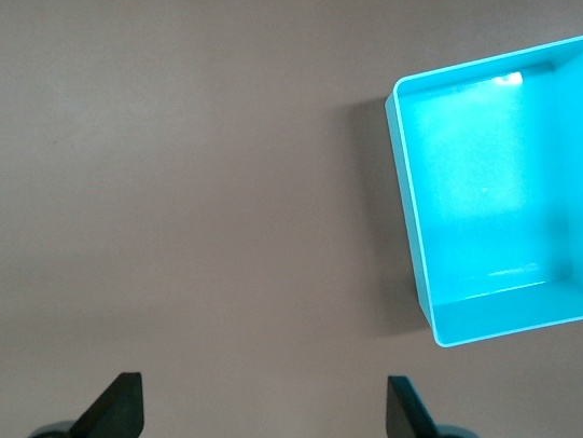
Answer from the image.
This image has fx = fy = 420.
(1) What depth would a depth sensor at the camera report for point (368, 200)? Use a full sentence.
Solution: The depth of point (368, 200) is 22.6 inches.
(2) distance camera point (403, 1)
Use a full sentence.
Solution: The camera is separated from point (403, 1) by 20.9 inches.
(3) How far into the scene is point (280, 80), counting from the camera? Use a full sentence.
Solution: Point (280, 80) lies at roughly 21.7 inches from the camera.
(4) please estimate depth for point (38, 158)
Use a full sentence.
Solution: In camera coordinates, point (38, 158) has a depth of 22.6 inches.
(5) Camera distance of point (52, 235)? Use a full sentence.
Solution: Measured from the camera, point (52, 235) is 23.3 inches away.
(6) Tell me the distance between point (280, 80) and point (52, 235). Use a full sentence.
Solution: The direct distance between point (280, 80) and point (52, 235) works out to 15.2 inches.
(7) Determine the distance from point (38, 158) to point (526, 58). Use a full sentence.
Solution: Measured point to point, point (38, 158) and point (526, 58) are 24.9 inches apart.
